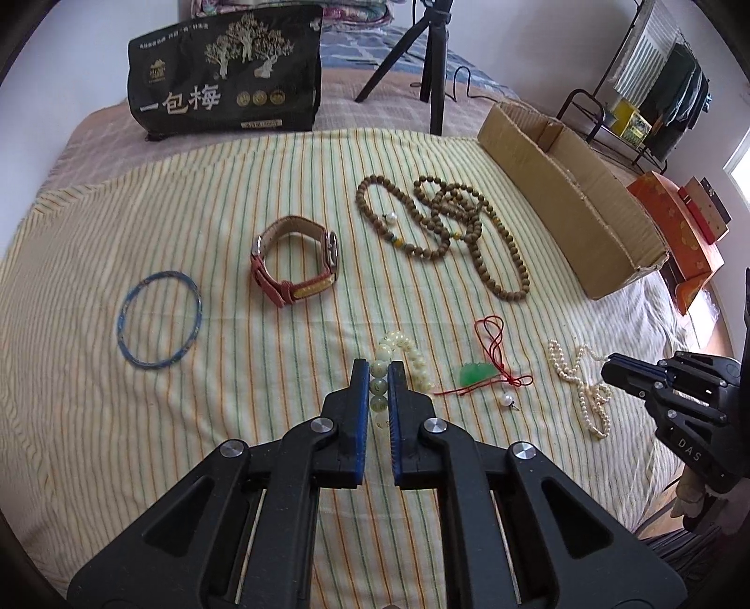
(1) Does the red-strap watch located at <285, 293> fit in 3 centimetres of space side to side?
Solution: No.
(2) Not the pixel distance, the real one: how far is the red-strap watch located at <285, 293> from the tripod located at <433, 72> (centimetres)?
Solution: About 31.1 centimetres.
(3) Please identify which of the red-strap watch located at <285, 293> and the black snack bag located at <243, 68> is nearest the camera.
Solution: The red-strap watch.
